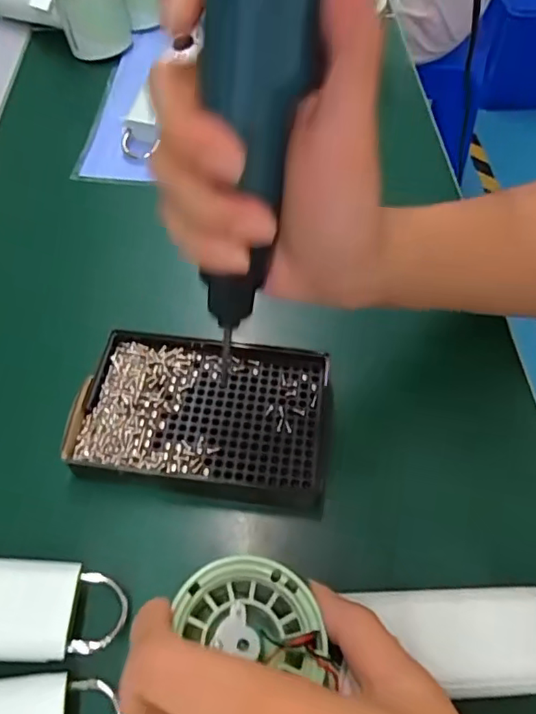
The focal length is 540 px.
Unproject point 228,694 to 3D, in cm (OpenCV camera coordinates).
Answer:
(-1.2, 10.3, 16.8)

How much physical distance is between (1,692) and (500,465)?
0.955 ft

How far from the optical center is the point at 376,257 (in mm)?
224

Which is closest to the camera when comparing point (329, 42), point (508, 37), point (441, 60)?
point (329, 42)

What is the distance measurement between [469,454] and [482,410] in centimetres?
2.9

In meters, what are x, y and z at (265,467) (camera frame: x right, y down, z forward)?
(-0.002, 0.061, 0.301)

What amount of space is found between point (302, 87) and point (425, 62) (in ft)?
3.209

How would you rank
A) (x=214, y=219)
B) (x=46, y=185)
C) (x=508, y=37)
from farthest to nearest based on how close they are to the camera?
1. (x=508, y=37)
2. (x=46, y=185)
3. (x=214, y=219)

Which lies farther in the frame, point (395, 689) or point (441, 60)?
point (441, 60)

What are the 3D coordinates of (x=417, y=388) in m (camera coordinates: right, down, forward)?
(0.097, 0.020, 0.359)

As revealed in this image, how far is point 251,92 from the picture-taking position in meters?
0.183

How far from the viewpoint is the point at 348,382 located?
367 millimetres

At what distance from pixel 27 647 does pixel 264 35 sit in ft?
0.879

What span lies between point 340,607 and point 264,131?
0.610 ft

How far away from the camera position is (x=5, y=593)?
0.253m

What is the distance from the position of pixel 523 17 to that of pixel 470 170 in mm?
434

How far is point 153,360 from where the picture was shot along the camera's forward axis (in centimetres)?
33.5

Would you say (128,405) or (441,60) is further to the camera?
(441,60)

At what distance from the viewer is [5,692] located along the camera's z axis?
0.239 metres

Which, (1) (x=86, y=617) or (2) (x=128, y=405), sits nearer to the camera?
(1) (x=86, y=617)

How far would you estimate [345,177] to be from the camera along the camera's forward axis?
199 mm

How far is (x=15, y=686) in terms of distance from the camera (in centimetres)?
24.0

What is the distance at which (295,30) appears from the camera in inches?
6.45
